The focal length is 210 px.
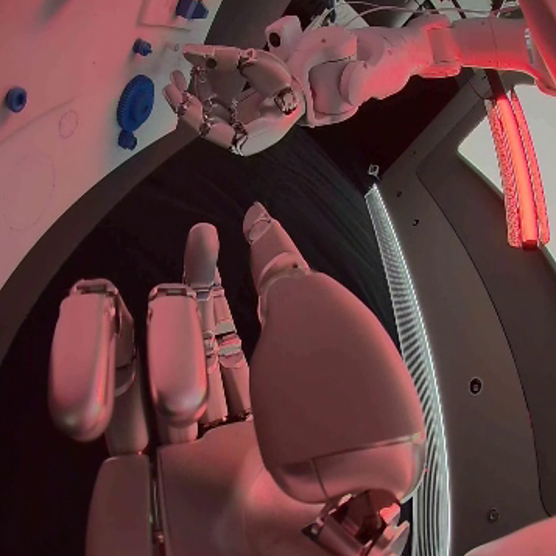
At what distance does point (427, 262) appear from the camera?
177.2cm

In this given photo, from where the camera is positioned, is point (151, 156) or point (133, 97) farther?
point (151, 156)

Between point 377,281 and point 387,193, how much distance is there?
52.90 inches

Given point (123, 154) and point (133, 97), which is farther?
point (123, 154)

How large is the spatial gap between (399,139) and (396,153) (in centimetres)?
17.9

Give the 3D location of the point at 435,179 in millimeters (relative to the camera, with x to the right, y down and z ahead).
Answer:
(1844, -943, 1988)

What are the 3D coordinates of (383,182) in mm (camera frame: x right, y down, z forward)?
(1591, -1154, 2836)

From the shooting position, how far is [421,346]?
4.981 feet

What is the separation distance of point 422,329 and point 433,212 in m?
1.052

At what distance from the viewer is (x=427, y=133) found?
2.338 meters

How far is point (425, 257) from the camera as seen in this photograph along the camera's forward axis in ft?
5.932

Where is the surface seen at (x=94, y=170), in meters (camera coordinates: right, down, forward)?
(-0.227, -0.114, 0.189)

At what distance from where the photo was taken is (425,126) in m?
2.415

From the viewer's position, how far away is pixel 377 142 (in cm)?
268.0

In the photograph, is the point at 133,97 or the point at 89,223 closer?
the point at 133,97

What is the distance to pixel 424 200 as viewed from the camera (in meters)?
2.052

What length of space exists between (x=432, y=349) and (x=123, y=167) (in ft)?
6.567

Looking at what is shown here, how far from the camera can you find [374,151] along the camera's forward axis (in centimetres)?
274.6

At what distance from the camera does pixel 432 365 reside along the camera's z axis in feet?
4.446

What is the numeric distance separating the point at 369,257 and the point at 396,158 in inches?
66.15

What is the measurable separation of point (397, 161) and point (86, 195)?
11.473 ft

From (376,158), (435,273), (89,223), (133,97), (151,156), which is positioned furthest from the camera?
(376,158)

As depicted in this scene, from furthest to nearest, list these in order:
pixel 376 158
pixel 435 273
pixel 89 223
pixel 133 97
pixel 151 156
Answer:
pixel 376 158 → pixel 435 273 → pixel 151 156 → pixel 89 223 → pixel 133 97
